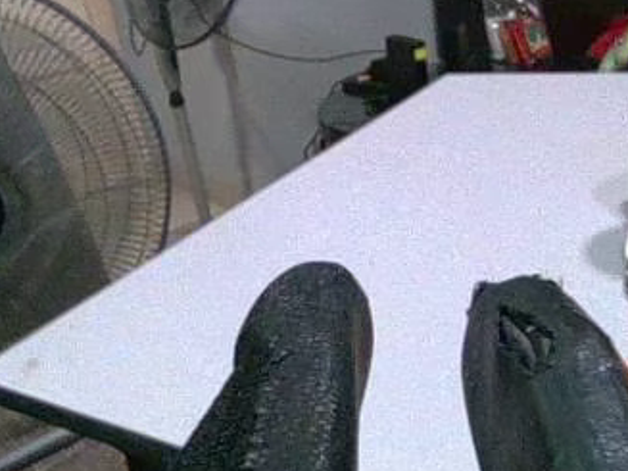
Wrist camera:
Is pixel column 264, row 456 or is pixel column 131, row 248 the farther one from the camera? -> pixel column 131, row 248
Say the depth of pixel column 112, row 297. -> 53.9 centimetres
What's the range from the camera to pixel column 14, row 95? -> 77.1 centimetres
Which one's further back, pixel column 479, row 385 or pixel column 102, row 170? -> pixel column 102, row 170
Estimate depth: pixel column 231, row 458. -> 6.4 centimetres
